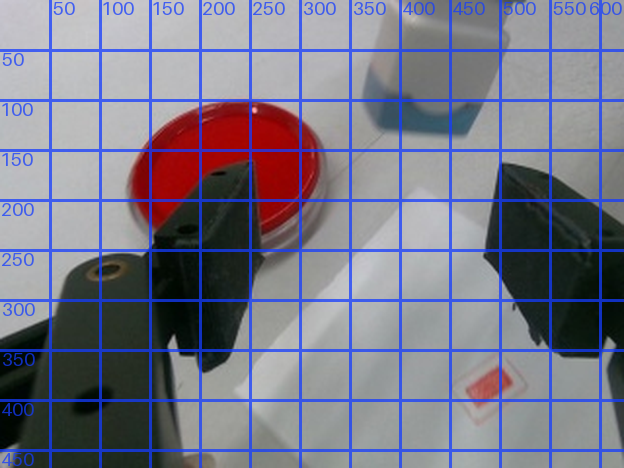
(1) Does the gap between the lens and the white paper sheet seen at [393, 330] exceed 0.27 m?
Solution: No
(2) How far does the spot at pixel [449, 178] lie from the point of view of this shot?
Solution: 0.180 m
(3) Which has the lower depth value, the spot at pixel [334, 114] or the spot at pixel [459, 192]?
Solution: The spot at pixel [459, 192]
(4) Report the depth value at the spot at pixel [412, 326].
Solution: 0.144 m
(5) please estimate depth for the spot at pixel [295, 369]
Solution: 0.140 m
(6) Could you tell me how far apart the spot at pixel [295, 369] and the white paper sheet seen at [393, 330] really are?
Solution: 0.035 m
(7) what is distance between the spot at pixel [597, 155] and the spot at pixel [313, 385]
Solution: 0.160 m
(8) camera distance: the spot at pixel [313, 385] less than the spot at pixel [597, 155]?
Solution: Yes
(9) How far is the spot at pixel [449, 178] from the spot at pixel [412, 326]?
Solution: 0.071 m
